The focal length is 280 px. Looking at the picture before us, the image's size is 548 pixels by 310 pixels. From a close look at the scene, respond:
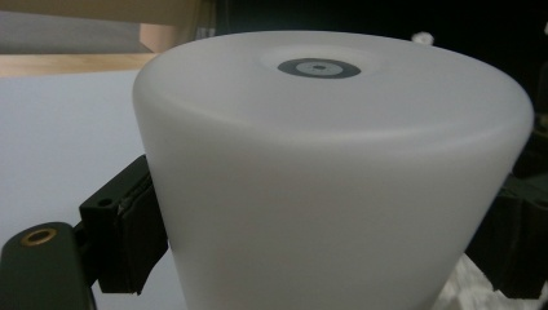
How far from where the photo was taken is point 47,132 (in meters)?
0.25

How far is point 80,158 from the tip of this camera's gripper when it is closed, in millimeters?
211

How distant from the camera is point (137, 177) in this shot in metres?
0.08

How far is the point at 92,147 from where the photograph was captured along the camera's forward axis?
248mm

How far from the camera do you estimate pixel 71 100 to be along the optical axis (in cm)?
29.3

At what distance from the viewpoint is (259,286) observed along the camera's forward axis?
0.06 metres

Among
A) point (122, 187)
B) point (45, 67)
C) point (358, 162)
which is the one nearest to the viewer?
point (358, 162)

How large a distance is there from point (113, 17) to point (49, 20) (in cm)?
31.4

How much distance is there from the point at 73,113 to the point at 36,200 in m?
0.12

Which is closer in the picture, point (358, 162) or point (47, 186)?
point (358, 162)

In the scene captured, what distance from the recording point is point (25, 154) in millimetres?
220

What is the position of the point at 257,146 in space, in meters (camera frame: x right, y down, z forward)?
(-0.002, -0.001, 0.044)

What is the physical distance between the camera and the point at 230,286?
6.4 cm

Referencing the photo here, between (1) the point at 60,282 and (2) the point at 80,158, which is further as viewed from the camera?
(2) the point at 80,158

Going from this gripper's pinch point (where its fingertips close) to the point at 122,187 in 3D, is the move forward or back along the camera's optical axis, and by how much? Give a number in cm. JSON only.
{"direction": "back", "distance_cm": 4.0}

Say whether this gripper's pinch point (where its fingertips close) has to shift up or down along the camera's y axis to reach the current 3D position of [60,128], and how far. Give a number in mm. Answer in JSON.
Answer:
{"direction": "up", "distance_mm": 30}

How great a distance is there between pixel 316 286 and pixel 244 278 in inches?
0.60

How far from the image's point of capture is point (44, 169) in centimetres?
21.5

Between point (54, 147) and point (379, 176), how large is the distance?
10.92 inches

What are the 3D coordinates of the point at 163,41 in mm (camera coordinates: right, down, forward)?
(-758, -783, 1940)

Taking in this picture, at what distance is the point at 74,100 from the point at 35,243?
293mm

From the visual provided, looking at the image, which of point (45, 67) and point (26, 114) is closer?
point (26, 114)

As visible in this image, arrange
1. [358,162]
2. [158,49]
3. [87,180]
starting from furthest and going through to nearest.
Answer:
[158,49], [87,180], [358,162]

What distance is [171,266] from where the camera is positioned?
7.29 inches

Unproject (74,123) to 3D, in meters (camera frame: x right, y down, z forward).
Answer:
(-0.190, -0.030, 0.266)

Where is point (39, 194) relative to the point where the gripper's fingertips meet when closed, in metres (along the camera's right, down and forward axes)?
(-0.176, 0.022, 0.084)
